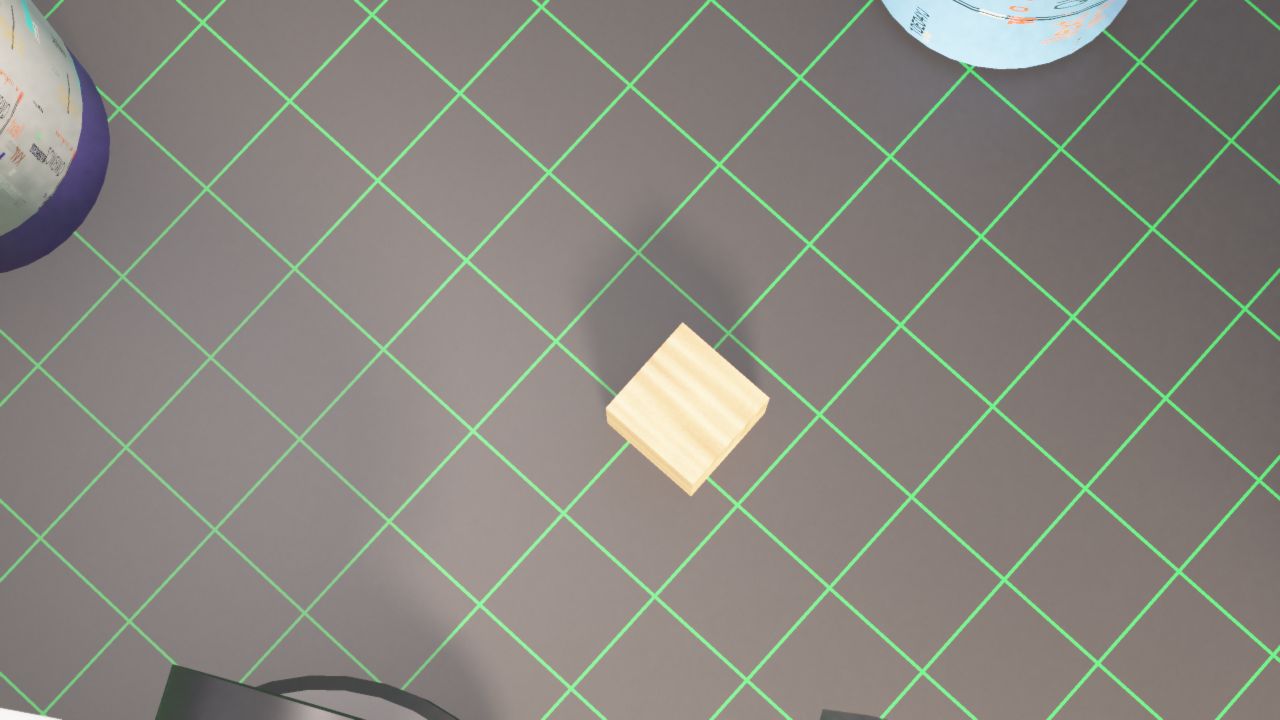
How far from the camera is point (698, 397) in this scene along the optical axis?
0.752m

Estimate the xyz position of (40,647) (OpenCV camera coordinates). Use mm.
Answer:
(-169, 81, 774)

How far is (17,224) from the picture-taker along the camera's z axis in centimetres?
75.0

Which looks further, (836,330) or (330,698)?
(836,330)

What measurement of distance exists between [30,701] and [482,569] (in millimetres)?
132

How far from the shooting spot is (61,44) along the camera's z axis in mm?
747

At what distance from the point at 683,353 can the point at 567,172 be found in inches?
2.91

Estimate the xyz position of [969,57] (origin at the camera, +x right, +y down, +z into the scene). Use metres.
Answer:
(0.094, -0.087, 0.786)

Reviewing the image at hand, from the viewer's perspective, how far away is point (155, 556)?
0.778 metres

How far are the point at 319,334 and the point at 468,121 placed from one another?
0.076 meters

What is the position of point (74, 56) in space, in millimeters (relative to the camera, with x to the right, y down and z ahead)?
(-160, -86, 777)

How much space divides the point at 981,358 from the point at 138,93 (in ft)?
0.840

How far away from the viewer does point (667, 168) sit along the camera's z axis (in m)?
0.795

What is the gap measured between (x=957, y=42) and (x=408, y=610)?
0.733ft

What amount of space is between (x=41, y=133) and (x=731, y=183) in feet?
0.651

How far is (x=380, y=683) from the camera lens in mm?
741

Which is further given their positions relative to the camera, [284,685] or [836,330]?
[836,330]

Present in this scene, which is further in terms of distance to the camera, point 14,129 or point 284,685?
point 284,685

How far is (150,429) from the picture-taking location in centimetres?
78.3

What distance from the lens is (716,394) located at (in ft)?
2.469

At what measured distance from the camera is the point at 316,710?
2.069ft

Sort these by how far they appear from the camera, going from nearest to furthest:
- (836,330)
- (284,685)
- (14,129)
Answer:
(14,129) < (284,685) < (836,330)

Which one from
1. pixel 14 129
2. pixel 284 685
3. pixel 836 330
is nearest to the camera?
pixel 14 129
